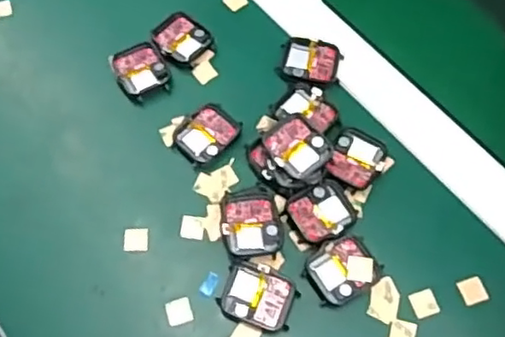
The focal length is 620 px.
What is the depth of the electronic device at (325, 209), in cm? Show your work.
Edges: (292, 229), (348, 199)
Physical size ≈ 4.4 cm
Size in the image = √((348 − 292)² + (229 − 199)²) = 64 px
Depth = focal length × physical size ÷ size in the image = 620 × 4.4 ÷ 64 = 42.6 cm
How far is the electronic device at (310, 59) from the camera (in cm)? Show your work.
Edges: (281, 57), (338, 67)
Physical size ≈ 4.5 cm
Size in the image = √((338 − 281)² + (67 − 57)²) = 58 px
Depth = focal length × physical size ÷ size in the image = 620 × 4.5 ÷ 58 = 48.1 cm
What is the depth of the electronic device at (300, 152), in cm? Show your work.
Edges: (272, 128), (318, 177)
Physical size ≈ 4.6 cm
Size in the image = √((318 − 272)² + (177 − 128)²) = 67 px
Depth = focal length × physical size ÷ size in the image = 620 × 4.6 ÷ 67 = 42.6 cm
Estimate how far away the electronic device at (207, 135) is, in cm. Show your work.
Edges: (226, 112), (184, 157)
Physical size ≈ 4.5 cm
Size in the image = √((226 − 184)² + (157 − 112)²) = 62 px
Depth = focal length × physical size ÷ size in the image = 620 × 4.5 ÷ 62 = 45.0 cm
